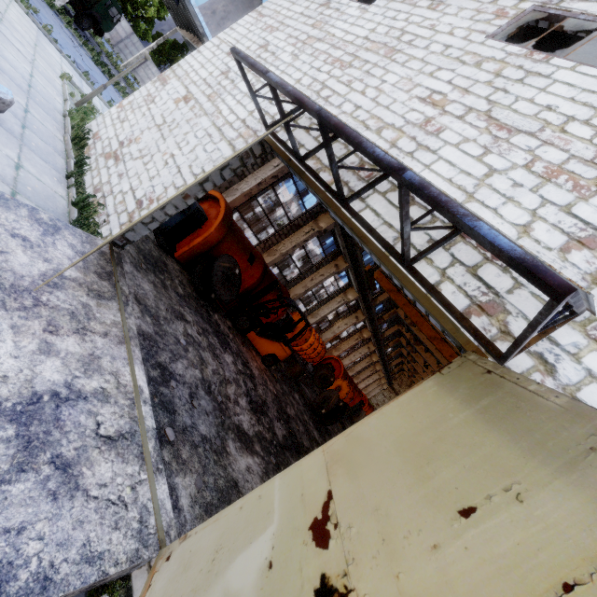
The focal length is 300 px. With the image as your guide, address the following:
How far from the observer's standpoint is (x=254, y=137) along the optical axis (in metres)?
6.26

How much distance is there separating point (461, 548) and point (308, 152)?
216 inches

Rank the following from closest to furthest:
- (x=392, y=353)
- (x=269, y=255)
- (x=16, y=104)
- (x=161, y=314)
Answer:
(x=161, y=314) < (x=16, y=104) < (x=269, y=255) < (x=392, y=353)

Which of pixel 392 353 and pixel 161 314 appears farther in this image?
pixel 392 353

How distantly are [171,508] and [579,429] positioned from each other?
4115 mm

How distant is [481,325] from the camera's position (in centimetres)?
318

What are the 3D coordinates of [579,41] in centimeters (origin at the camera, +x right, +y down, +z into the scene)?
(610, -557, 647)

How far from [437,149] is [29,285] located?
20.1 ft

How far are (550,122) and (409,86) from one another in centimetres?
241

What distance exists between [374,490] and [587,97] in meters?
5.65

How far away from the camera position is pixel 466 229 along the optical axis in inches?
84.7

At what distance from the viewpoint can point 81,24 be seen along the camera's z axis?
2375 centimetres

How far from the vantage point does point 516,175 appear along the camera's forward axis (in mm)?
3863

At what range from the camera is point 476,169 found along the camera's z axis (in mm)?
4109

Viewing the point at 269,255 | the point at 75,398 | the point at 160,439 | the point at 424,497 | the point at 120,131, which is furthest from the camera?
the point at 269,255

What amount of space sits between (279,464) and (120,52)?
182 ft

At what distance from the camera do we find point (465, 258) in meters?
3.58

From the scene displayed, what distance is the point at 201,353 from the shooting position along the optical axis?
701cm

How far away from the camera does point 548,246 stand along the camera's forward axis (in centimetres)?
333

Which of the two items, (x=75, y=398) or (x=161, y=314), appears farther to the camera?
(x=161, y=314)

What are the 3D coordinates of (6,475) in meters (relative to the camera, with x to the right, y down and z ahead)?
(-2.57, 1.55, 2.62)

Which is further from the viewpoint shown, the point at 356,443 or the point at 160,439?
the point at 160,439

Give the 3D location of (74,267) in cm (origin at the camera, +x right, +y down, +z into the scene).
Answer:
(-373, -52, 496)
